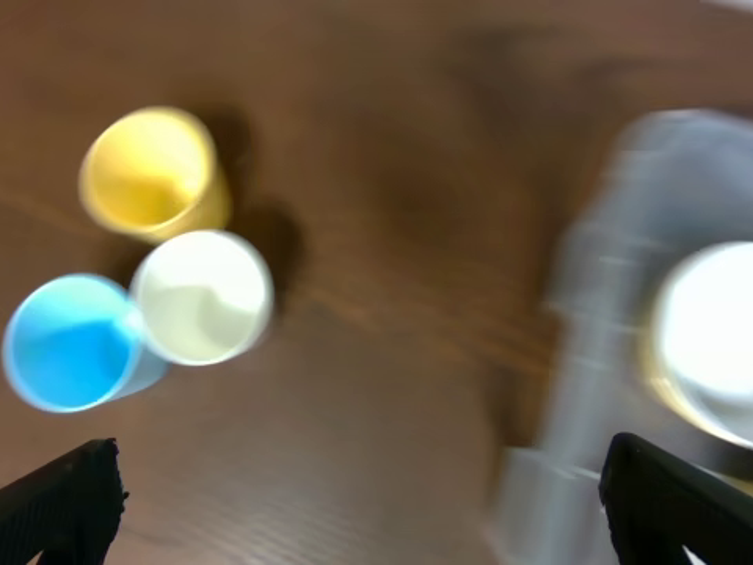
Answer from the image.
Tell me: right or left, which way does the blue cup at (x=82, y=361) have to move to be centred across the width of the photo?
right
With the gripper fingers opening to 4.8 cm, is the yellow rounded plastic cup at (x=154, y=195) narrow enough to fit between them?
No.
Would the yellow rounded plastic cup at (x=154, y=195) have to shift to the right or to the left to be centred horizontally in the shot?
right
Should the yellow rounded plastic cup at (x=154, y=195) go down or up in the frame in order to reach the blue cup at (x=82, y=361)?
down
